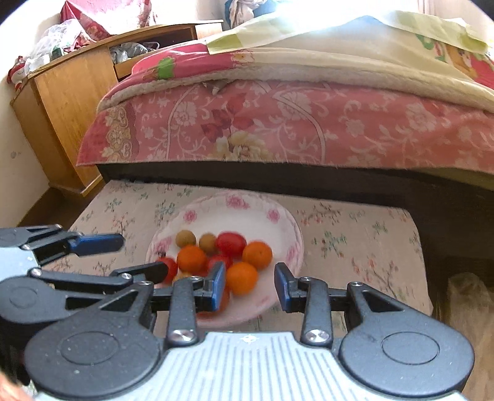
the orange located at <241, 277> width (real) ... 0.033 m
deeper object, the plate located at <286, 222> vs the orange located at <241, 277> ... The plate
real distance the plate located at <286, 222> to the orange located at <241, 277> ... 0.084 m
camera depth of the wooden cabinet located at <71, 102> ... 0.561 m
